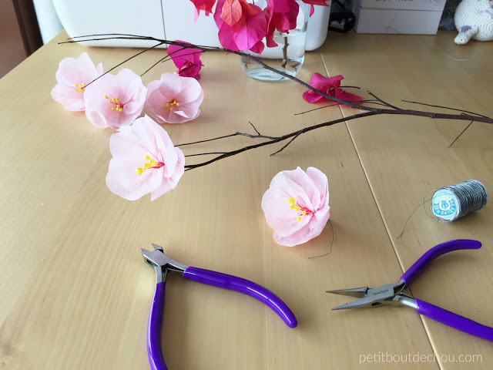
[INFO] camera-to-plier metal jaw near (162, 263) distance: 0.424 meters
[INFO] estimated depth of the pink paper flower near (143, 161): 0.459 meters
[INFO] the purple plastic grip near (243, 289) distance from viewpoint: 0.414 meters
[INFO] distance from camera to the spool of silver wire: 0.458 meters
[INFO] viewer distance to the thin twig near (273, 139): 0.507 meters
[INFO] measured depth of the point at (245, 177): 0.511 meters
